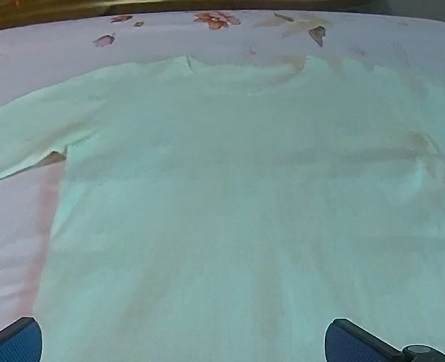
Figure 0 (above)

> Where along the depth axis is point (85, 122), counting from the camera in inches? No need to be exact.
17 inches
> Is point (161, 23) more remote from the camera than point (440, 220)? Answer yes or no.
yes
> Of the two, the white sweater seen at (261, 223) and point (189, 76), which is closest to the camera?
the white sweater seen at (261, 223)
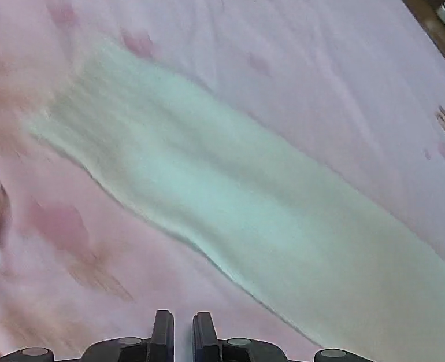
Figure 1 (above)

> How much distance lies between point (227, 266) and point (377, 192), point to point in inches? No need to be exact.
5 inches
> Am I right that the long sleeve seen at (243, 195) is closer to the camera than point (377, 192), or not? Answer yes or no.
yes
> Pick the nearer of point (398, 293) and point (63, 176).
point (63, 176)
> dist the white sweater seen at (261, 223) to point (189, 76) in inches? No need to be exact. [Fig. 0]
9 inches
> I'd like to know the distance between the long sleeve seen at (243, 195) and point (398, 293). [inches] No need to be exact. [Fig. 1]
4 inches
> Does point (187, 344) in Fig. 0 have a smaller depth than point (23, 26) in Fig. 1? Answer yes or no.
no
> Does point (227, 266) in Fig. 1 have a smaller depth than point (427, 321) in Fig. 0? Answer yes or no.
yes
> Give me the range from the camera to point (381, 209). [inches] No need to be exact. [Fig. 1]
10 inches
